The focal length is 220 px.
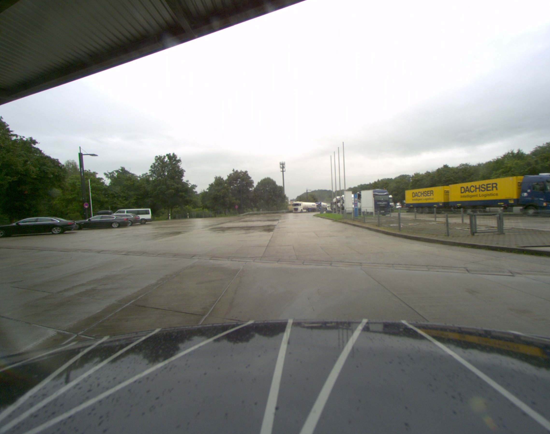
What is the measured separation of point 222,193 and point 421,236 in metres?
49.1

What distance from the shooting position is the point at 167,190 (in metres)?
43.3

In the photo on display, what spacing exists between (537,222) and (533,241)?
1.34 metres

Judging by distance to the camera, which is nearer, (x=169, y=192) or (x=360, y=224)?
(x=360, y=224)

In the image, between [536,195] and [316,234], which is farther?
[536,195]

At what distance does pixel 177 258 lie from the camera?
7.94m

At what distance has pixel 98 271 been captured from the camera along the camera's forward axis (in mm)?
6890

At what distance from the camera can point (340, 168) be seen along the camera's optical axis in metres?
30.7

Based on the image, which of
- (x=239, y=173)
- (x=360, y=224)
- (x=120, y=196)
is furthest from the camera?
(x=239, y=173)

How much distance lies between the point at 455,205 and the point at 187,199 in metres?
47.8

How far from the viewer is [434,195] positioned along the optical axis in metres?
30.1

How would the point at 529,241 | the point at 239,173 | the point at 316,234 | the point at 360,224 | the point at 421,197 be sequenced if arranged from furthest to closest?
the point at 239,173 > the point at 421,197 > the point at 360,224 > the point at 316,234 > the point at 529,241

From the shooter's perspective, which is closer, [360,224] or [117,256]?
[117,256]

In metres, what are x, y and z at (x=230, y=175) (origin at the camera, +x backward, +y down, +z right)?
(-60.57, -11.35, -11.82)

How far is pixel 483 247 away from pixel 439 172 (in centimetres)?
5820

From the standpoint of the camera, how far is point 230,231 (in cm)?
1697

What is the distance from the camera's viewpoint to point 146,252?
9456 millimetres

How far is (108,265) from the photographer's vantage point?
7.52 metres

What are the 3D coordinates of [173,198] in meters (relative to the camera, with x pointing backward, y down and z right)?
(-44.57, -3.66, -19.56)

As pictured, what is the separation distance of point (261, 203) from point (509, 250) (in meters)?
59.1

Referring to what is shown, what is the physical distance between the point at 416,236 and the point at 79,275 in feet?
39.9

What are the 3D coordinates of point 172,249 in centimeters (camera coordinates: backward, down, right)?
(-986, 136, -435)

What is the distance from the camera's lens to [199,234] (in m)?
15.3
